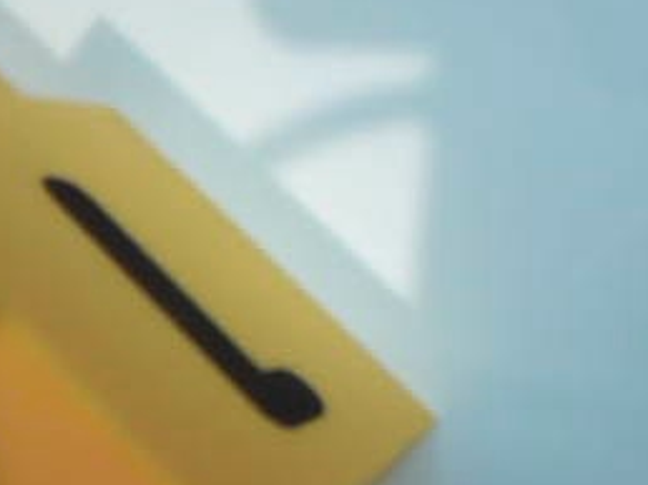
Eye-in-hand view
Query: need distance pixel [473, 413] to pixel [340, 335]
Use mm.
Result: 15mm or so.
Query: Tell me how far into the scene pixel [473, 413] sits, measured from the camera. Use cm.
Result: 11.4cm.
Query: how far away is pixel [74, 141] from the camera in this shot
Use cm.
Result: Somewhere near 11.3cm.
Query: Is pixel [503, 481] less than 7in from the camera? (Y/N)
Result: Y
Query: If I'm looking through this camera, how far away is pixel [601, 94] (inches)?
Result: Depth: 4.3in.
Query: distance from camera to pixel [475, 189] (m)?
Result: 0.113m.
